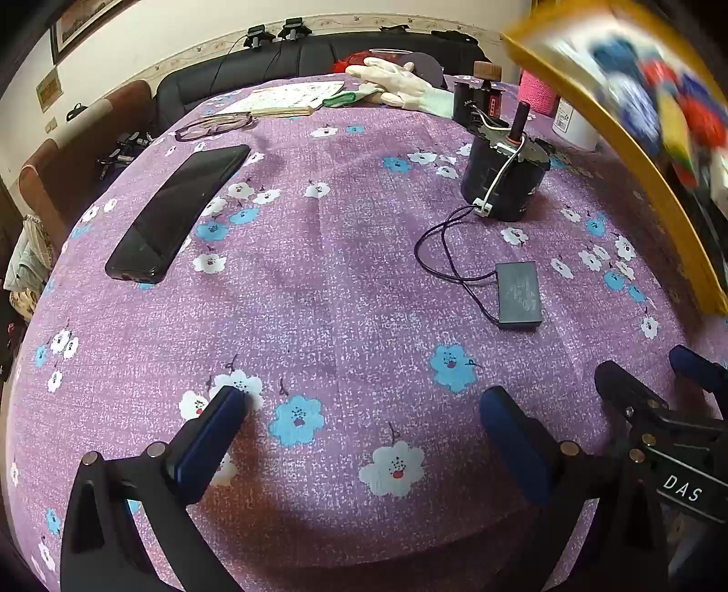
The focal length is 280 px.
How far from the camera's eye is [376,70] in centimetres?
29.3

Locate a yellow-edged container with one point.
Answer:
[637,105]

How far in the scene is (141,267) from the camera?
0.487 feet

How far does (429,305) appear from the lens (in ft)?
0.455

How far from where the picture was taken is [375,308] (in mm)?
138

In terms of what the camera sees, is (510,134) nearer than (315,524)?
No

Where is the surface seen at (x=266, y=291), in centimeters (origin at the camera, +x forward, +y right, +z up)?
(14.3, -5.1, 0.8)

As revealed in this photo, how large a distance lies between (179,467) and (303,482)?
5.3 cm

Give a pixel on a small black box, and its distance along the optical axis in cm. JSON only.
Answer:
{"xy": [519, 294], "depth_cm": 12.6}

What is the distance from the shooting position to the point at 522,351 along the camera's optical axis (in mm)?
123

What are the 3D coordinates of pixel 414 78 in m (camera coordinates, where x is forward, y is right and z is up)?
(0.302, 0.075, 0.334)

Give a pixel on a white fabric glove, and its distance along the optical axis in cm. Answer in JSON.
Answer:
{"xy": [401, 84], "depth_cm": 29.7}

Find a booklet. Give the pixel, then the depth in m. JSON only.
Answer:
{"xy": [287, 98], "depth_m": 0.359}

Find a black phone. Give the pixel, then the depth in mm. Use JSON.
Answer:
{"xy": [178, 214], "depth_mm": 176}

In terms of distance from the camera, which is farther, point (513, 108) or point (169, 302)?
point (513, 108)

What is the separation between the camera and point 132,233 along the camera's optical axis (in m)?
0.168

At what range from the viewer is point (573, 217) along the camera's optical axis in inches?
7.35

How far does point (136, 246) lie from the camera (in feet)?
0.524

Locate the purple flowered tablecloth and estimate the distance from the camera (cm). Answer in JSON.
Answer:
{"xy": [341, 283], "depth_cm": 14.7}

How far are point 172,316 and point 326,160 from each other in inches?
6.93

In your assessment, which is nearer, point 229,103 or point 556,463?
point 556,463

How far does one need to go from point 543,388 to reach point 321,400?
106mm

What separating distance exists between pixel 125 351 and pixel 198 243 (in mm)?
87
